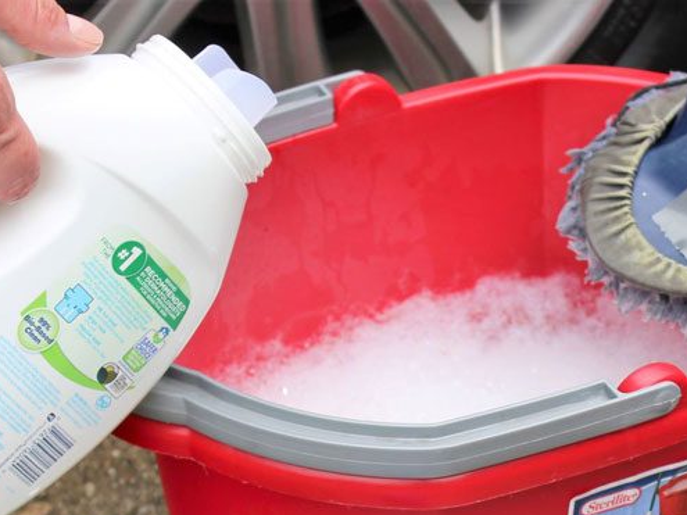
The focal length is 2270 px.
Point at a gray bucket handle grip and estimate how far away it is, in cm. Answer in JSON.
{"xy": [397, 437], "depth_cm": 98.4}
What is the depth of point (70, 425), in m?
0.973
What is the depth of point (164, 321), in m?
0.984
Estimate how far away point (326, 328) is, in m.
1.284
